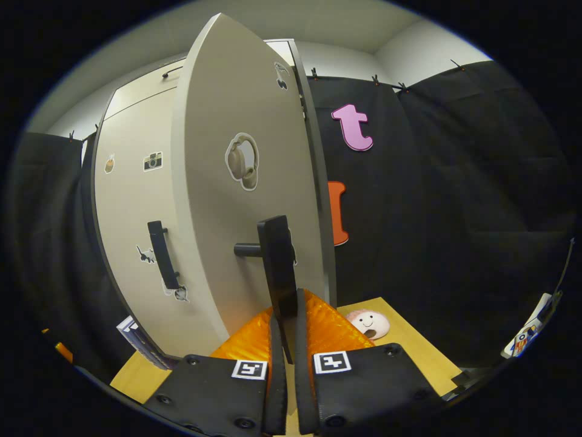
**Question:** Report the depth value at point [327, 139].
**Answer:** About 0.340 meters.

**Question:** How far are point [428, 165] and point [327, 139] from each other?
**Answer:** approx 0.249 meters

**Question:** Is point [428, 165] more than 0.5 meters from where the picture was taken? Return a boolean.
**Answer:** false

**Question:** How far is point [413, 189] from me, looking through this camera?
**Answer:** It's about 0.368 meters away.

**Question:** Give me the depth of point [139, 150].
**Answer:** Somewhere near 0.132 meters.

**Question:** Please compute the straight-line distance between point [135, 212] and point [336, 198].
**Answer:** Around 0.317 meters, point to point.

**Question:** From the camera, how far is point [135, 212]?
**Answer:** Looks like 0.140 meters.

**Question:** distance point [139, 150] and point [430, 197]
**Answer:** Looks like 0.517 meters.

